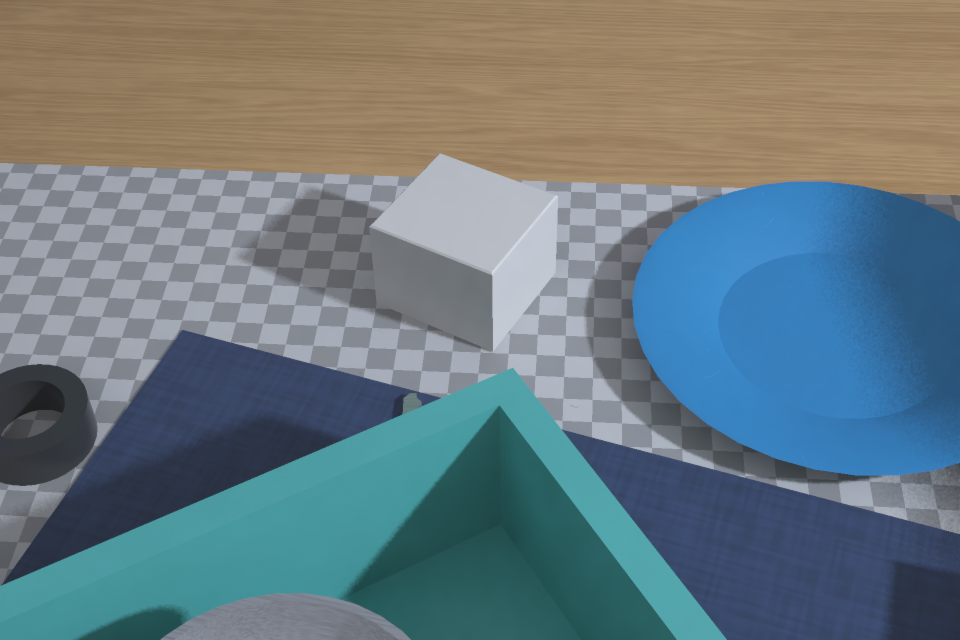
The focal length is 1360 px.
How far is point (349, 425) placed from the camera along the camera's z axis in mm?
582

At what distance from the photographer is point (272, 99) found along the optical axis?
1781mm

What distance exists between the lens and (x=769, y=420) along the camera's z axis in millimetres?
567

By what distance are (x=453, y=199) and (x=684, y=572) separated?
196mm

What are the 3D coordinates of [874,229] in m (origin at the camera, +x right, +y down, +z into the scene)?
(0.188, -0.043, 0.650)

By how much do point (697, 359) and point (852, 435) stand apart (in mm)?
73

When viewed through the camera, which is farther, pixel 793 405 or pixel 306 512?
pixel 793 405

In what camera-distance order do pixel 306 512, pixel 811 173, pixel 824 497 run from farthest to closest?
pixel 811 173 > pixel 824 497 > pixel 306 512

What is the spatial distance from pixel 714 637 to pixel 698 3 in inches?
63.60

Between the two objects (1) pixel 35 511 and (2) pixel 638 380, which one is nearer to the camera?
(1) pixel 35 511

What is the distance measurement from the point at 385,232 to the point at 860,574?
0.243 m

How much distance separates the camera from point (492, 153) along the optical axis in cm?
169.5

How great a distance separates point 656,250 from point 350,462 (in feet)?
0.728

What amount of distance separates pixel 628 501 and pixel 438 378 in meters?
0.104

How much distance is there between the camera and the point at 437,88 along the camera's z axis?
70.55 inches

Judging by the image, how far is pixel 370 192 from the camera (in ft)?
2.267

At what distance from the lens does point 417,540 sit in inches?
20.41

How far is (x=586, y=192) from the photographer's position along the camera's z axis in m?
0.688

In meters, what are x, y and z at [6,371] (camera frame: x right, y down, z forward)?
(-0.202, 0.022, 0.582)

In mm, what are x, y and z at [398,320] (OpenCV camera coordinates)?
(-37, 0, 627)

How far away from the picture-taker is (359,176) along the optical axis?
70.0 centimetres

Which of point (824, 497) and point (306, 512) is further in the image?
point (824, 497)

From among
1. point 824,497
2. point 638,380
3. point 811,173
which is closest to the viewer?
point 824,497
